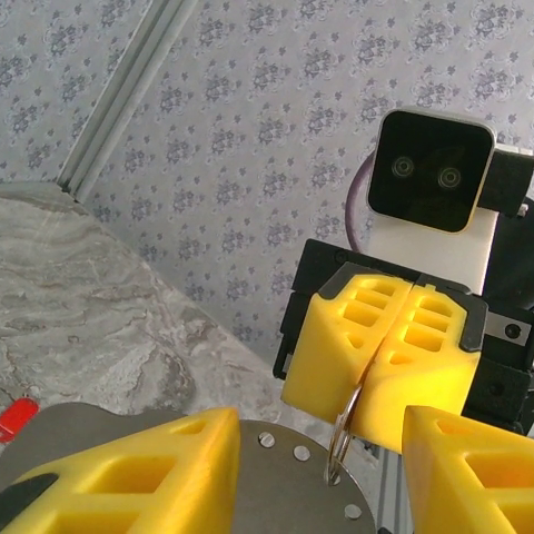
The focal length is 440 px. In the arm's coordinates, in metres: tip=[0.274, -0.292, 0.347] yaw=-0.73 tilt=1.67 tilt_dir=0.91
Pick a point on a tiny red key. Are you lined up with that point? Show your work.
Tiny red key: pixel (12, 419)
Where the gripper would land if lowered straight down: below the picture
Error right in the picture ≈ -0.111 m
Error up in the picture ≈ 0.238 m
Picture right, in the arm's axes = (cos(yaw), sin(yaw)) = (cos(-0.73), sin(-0.73)) = (0.745, -0.667)
Picture up, in the arm's axes = (-sin(yaw), cos(yaw)) = (0.667, 0.745)
Move = error right × picture right + error up × picture up = -0.111 × (0.745, -0.667) + 0.238 × (0.667, 0.745) = (0.076, 0.251) m
Target = tip + move = (0.274, -0.292) + (0.076, 0.251) = (0.350, -0.041) m
Distance to move = √(0.076² + 0.251²) = 0.262 m
Lined up (within 0.02 m)? 0.262 ≥ 0.02, so no
